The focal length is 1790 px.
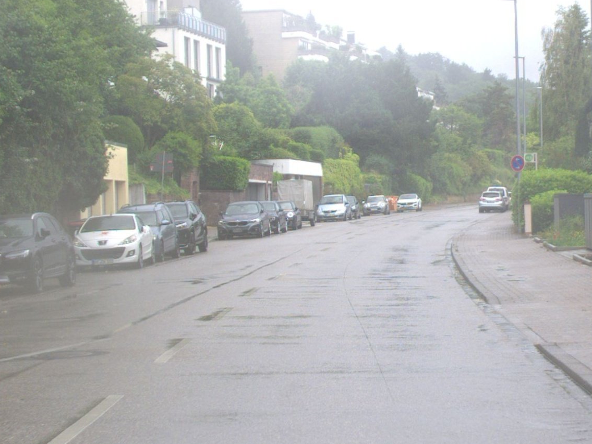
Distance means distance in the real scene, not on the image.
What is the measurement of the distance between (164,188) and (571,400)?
64.0 meters

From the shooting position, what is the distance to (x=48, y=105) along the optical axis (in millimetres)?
48357

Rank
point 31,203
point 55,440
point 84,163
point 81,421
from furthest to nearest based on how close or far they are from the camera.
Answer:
point 84,163
point 31,203
point 81,421
point 55,440

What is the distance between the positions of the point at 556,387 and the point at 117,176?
44234 millimetres

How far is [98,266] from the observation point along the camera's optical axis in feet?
145

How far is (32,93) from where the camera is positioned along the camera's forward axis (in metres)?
48.1

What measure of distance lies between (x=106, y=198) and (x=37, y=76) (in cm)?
1083

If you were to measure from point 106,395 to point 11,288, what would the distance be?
1652cm

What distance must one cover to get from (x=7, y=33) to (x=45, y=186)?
8930mm

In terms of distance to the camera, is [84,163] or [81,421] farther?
[84,163]

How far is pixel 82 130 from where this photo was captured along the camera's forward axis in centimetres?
5318

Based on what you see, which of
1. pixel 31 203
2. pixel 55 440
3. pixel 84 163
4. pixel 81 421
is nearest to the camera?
pixel 55 440

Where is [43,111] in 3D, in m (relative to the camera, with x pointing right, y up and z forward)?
(-6.83, 2.97, 48.63)

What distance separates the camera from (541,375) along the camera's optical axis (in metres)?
17.2

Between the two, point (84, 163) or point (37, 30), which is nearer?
point (37, 30)

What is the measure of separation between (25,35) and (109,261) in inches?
343

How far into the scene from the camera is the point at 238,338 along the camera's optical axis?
22.3m

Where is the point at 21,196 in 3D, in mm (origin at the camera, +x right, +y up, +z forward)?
(-7378, 668, 48333)

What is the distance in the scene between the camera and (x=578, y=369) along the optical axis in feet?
55.9

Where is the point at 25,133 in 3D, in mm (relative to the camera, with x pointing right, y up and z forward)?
(-7250, 2354, 48119)

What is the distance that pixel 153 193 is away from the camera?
7525cm

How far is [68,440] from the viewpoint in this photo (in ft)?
40.3

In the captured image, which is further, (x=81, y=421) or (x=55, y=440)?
(x=81, y=421)
